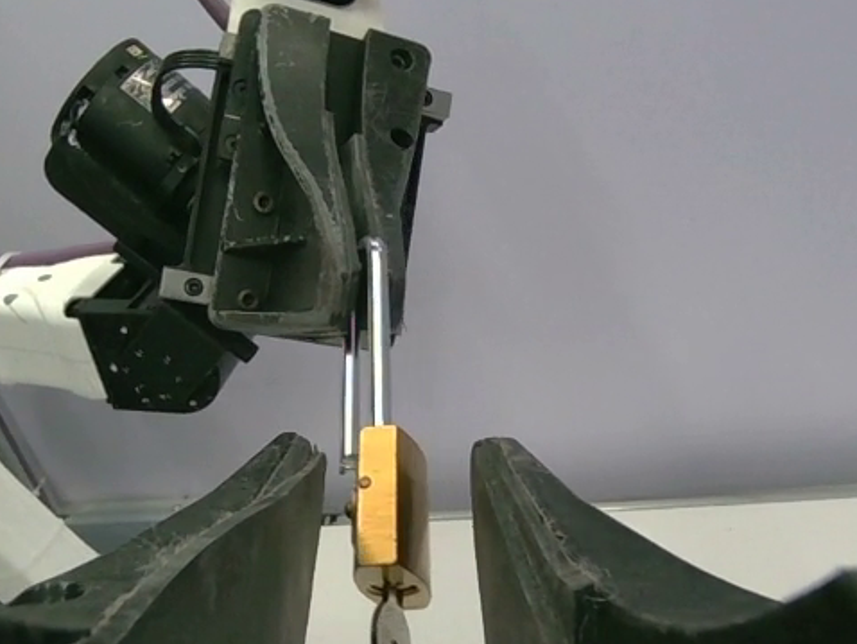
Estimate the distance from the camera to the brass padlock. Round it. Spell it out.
Thirteen centimetres
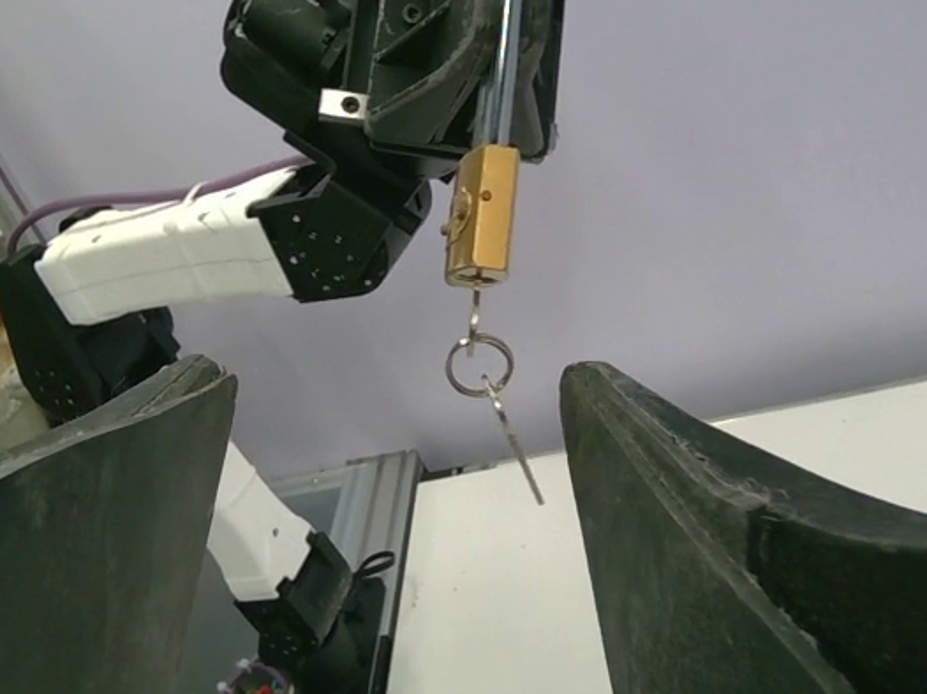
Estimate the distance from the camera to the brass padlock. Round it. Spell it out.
Sixteen centimetres
